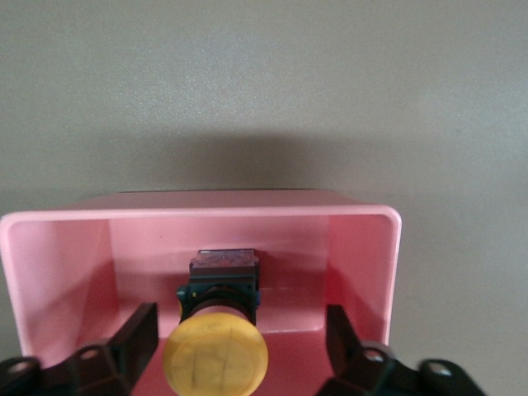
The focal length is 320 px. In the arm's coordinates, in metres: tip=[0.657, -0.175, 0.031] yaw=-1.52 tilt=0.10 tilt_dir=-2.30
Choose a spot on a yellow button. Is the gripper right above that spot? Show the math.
Yellow button: pixel (216, 355)
Where the gripper would land: (245, 315)
Error right in the image ≈ -0.010 m
Error up in the image ≈ 0.014 m (measured in the arm's xy plane; from this camera angle, the point appears below the landing spot)
Image right, in the arm's axes = (cos(yaw), sin(yaw)) = (cos(-1.52), sin(-1.52)) = (0.051, -0.999)
Image up, in the arm's axes = (-sin(yaw), cos(yaw)) = (0.999, 0.051)
Move = error right × image right + error up × image up = -0.010 × (0.051, -0.999) + 0.014 × (0.999, 0.051) = (0.013, 0.011) m
New position = tip + move = (0.657, -0.175) + (0.013, 0.011) = (0.670, -0.164) m
Length of the move = √(0.013² + 0.011²) = 0.017 m
Lined up (within 0.02 m)? 0.017 < 0.02, so yes
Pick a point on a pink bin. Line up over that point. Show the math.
Pink bin: pixel (199, 213)
Where the gripper would land: (245, 315)
Error right in the image ≈ -0.016 m
Error up in the image ≈ 0.063 m
Image right, in the arm's axes = (cos(yaw), sin(yaw)) = (cos(-1.52), sin(-1.52)) = (0.051, -0.999)
Image up, in the arm's axes = (-sin(yaw), cos(yaw)) = (0.999, 0.051)
Move = error right × image right + error up × image up = -0.016 × (0.051, -0.999) + 0.063 × (0.999, 0.051) = (0.062, 0.019) m
New position = tip + move = (0.657, -0.175) + (0.062, 0.019) = (0.719, -0.156) m
Length of the move = √(0.062² + 0.019²) = 0.065 m
Lined up before the move (within 0.02 m)? 0.065 ≥ 0.02, so no
